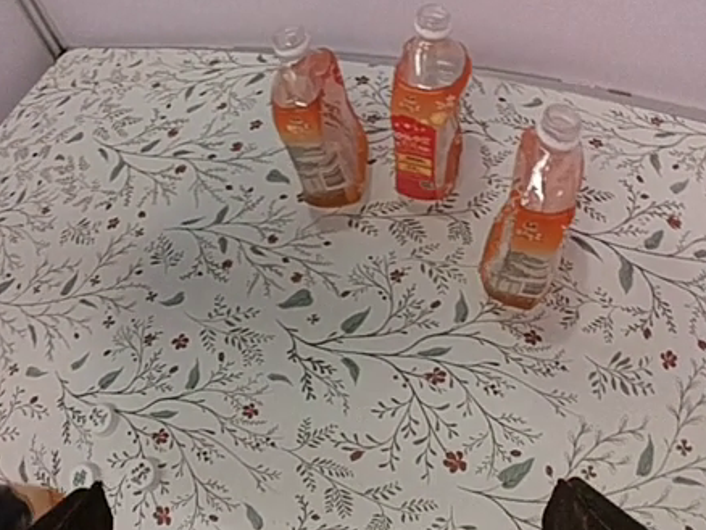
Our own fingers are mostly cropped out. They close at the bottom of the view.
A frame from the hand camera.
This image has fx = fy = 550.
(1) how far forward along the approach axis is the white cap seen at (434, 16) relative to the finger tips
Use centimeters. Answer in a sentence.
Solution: Only counting the approach direction, the white cap seen at (434, 16) is forward of the fingertip plane by 38.6 centimeters.
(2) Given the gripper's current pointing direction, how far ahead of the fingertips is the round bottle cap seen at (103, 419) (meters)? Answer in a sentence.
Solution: The forward offset of the round bottle cap seen at (103, 419) from the gripper's fingertips along the approach axis is 0.293 meters.
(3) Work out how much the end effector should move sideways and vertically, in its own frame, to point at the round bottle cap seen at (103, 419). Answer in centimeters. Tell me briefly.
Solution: Move 20.4 centimeters left and 26.7 centimeters down.
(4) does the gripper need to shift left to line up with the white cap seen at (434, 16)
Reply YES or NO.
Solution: NO
